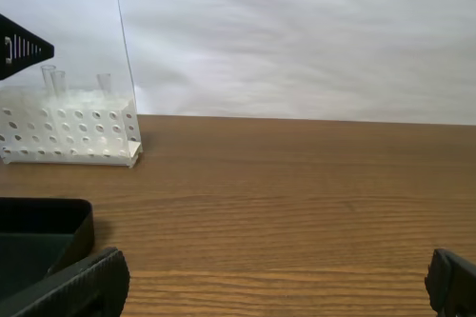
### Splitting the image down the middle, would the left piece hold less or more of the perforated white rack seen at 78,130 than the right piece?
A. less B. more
B

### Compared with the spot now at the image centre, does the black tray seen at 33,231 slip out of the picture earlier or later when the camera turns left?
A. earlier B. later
B

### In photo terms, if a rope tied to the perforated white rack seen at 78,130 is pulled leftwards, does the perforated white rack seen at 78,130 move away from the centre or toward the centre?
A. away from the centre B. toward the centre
A

